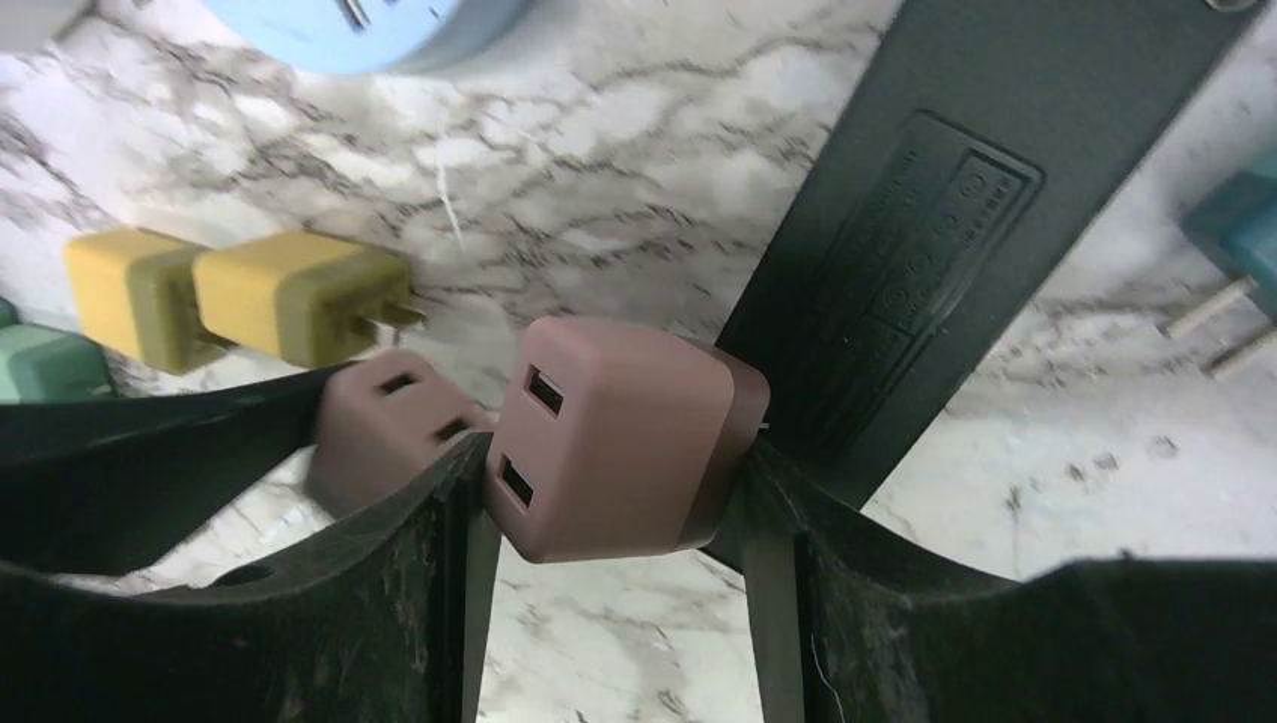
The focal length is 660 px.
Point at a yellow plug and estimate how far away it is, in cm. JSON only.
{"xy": [125, 262], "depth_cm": 21.2}
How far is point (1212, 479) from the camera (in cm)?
15.7
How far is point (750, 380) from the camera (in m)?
0.12
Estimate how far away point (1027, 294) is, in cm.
12.9
